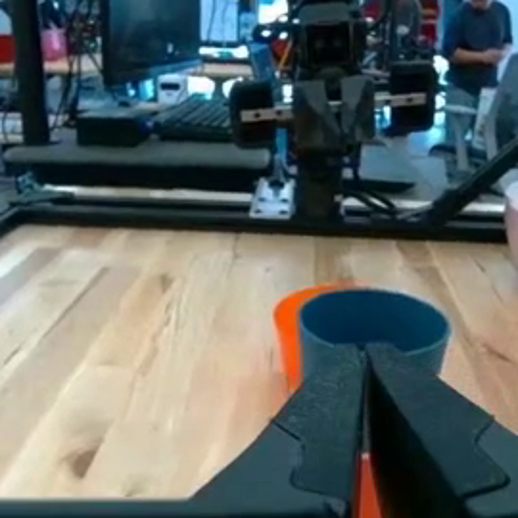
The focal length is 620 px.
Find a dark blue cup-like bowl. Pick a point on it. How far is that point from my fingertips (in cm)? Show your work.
Where the fingertips would meet: pixel (366, 374), depth: about 11.0 cm
Dark blue cup-like bowl: pixel (361, 317), depth: about 35.7 cm
Forward = object depth - fingertip depth = 35.7 - 11.0 = 24.7 cm
Right of the fingertips: about 2.0 cm
Down from the fingertips: about 1.0 cm
Distance = sqrt(forward^2 + right^2 + down^2) = sqrt(24.7^2 + 2.0^2 + 1.0^2) = 24.8 cm
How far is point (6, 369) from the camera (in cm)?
45.3
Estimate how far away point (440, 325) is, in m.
0.325
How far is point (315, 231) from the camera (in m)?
0.766
